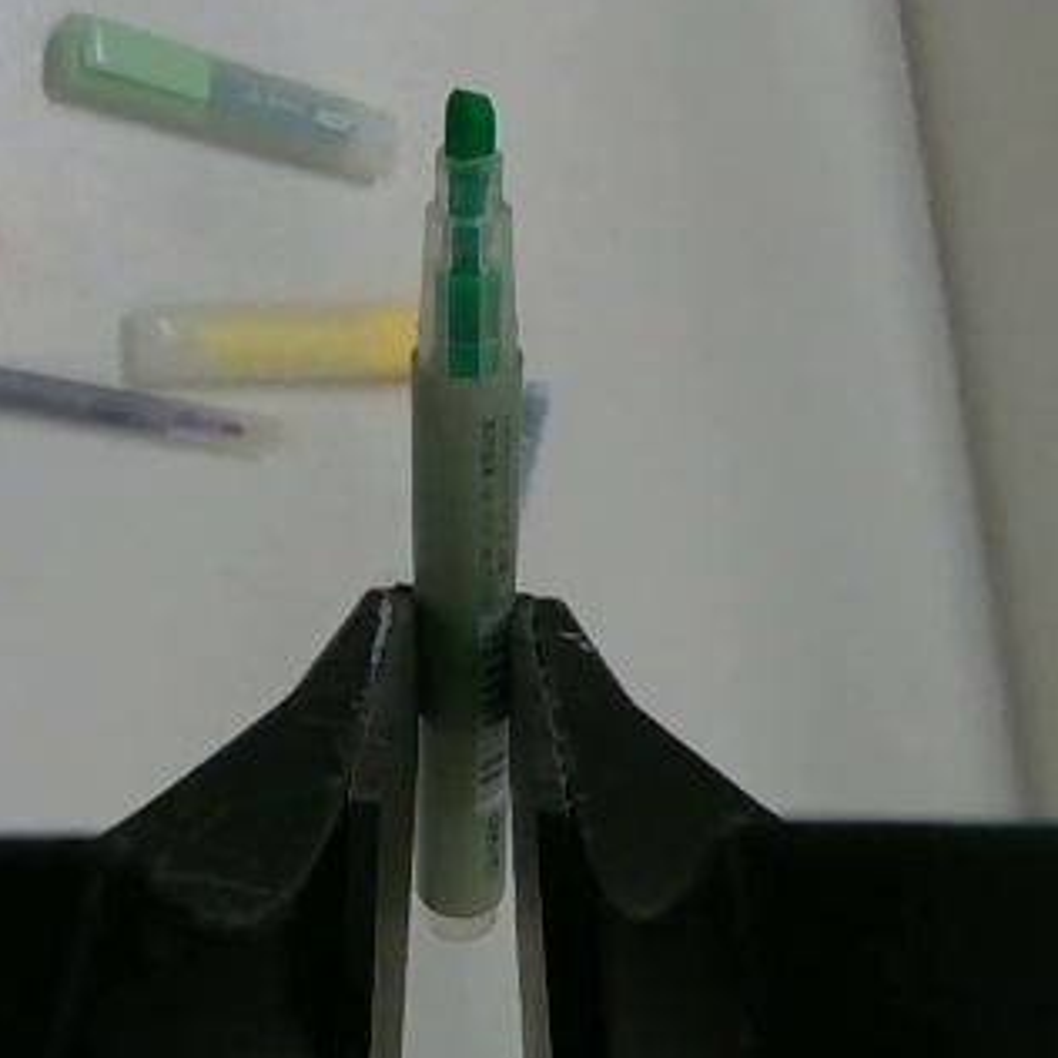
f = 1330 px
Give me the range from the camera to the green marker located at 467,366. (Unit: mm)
The camera is 123mm from the green marker located at 467,366.
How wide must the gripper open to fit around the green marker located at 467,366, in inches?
Around 0.4in, I'd say.
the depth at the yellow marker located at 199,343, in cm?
Roughly 41.5cm.
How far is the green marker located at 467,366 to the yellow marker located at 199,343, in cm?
Looks like 30.4cm.
